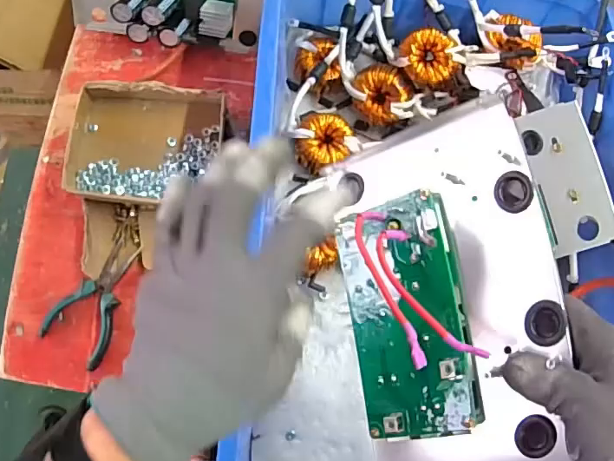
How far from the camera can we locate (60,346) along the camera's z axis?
0.567 meters

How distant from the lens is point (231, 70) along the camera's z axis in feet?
2.282

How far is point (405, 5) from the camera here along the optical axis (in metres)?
0.632

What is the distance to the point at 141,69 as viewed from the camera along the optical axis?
680 mm

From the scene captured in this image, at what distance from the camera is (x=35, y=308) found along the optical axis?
22.67 inches

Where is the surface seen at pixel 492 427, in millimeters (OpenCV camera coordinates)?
(119, 118, 302)

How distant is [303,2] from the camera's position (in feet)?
2.082

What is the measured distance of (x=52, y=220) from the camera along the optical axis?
613 mm

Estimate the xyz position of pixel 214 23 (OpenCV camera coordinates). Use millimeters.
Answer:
(-110, -268, 639)

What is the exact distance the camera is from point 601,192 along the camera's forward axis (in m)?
0.491

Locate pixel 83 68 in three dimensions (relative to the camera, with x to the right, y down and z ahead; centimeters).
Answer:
(-30.6, -23.7, 68.1)

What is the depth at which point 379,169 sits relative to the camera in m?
0.375
